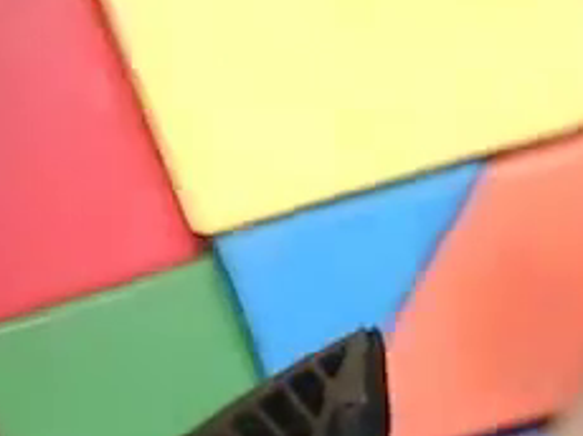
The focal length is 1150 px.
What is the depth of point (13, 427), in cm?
16.4
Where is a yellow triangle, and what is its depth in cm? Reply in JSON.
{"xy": [335, 36], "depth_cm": 14.9}
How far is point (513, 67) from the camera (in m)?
0.151
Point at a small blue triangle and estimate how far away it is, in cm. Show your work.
Pixel: (323, 272)
Opposite edges: (346, 199), (389, 328)
Span in pixels = sqrt((389 - 346)^2 + (328 - 199)^2) = 136 px
Real span: about 1.9 cm
Depth = focal length * real span / span in pixels = 1150 * 1.9 / 136 = 16.1 cm
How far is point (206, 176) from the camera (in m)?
0.153
